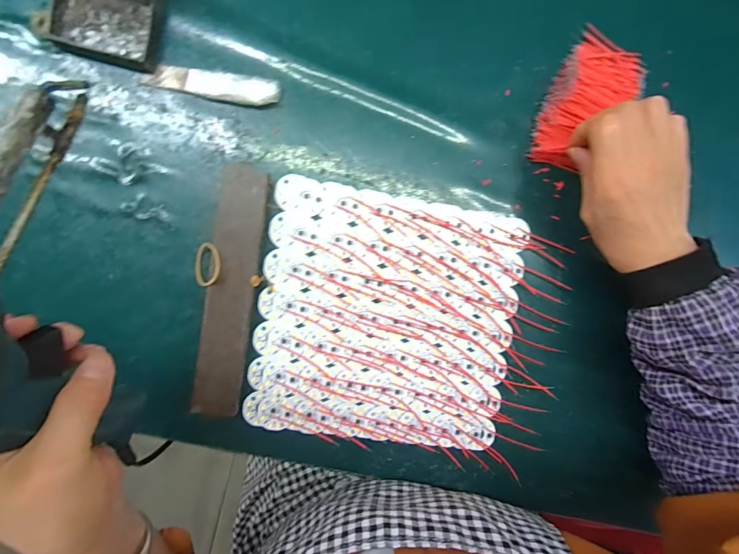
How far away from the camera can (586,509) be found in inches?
14.41

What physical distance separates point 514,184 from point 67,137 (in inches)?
12.61

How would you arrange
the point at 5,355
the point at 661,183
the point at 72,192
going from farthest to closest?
the point at 72,192, the point at 661,183, the point at 5,355

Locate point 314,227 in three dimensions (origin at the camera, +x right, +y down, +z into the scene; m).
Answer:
(-0.045, -0.040, 0.336)

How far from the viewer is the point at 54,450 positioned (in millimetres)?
186

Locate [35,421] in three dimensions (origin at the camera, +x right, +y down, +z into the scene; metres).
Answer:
(-0.162, 0.071, 0.192)

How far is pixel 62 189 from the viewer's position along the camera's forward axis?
12.43 inches

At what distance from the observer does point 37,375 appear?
0.629 feet

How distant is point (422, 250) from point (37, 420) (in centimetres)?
27.5

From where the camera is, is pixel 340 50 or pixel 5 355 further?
pixel 340 50

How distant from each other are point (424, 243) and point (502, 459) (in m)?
0.213

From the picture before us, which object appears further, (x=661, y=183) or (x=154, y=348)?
(x=154, y=348)

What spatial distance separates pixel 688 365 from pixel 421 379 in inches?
8.09

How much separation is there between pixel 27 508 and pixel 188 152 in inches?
10.00

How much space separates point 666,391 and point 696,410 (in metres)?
0.023

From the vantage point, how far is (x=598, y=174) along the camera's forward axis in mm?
296

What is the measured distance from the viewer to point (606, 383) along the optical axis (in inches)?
14.47

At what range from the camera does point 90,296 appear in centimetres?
32.2

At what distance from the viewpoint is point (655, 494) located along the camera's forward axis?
34.8cm

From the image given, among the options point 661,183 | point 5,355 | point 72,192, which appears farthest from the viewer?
point 72,192

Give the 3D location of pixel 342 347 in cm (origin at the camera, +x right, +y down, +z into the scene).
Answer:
(-2.3, 6.3, 34.0)

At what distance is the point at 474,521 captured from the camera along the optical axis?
0.262m
